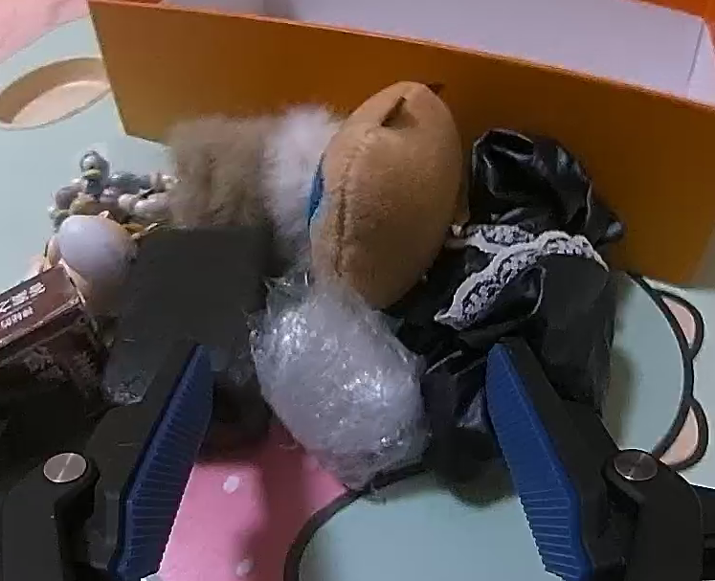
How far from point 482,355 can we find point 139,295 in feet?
0.284

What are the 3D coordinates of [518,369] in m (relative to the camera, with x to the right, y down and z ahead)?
(0.029, 0.015, 0.103)

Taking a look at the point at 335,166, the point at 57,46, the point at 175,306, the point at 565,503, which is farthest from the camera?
the point at 57,46

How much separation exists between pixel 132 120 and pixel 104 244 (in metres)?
0.111

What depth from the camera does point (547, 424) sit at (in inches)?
3.43

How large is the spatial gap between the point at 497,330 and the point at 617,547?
6.1cm

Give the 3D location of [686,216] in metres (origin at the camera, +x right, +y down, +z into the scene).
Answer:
(0.102, -0.019, 0.161)

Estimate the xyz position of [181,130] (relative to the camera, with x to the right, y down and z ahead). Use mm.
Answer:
(-56, -49, 175)

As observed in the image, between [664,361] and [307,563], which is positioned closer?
[307,563]

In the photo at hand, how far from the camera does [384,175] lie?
117 mm

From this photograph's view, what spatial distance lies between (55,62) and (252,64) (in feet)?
0.651

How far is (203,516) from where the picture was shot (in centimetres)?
13.6

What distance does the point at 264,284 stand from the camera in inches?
5.90

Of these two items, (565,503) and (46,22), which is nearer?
(565,503)

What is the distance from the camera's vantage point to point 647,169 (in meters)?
0.155

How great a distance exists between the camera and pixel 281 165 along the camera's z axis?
0.162 meters

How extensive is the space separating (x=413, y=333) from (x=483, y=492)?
0.047 metres

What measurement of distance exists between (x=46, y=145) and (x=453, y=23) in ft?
0.693

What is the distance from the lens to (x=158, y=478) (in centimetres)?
8.2

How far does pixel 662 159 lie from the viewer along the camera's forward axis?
0.150m

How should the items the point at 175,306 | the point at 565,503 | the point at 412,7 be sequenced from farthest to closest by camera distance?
1. the point at 412,7
2. the point at 175,306
3. the point at 565,503

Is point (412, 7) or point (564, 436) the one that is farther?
point (412, 7)

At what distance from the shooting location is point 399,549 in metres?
0.130
